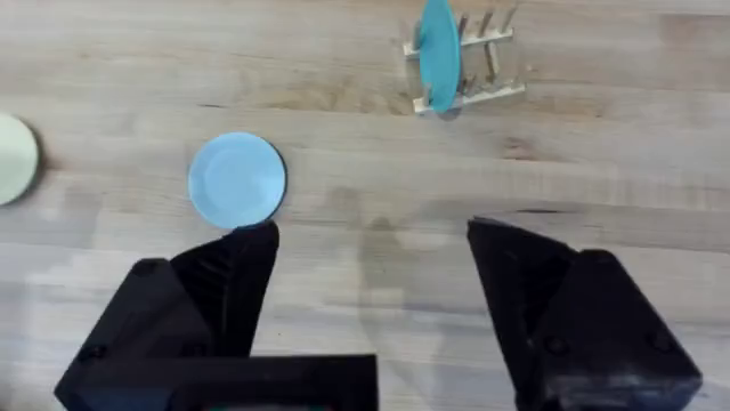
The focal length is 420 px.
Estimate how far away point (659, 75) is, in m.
0.479
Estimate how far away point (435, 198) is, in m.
0.482
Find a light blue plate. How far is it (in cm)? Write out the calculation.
Pixel: (236, 178)
Opposite edges: (187, 180), (286, 180)
Size in pixels = 286 - 187 = 99 px
Physical size: about 11.9 cm
Depth = focal length * physical size / size in pixels = 420 * 11.9 / 99 = 50.5 cm
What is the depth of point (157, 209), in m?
0.498
